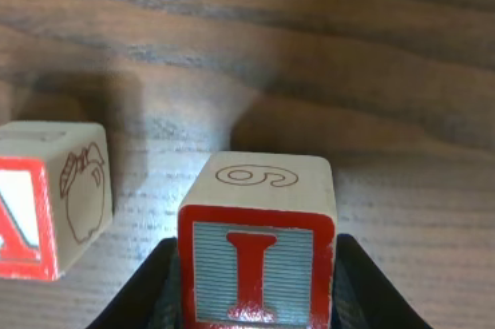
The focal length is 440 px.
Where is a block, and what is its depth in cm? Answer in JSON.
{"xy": [19, 179], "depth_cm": 9.5}
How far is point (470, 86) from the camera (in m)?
0.107
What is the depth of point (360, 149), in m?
0.115
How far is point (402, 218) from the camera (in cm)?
11.8
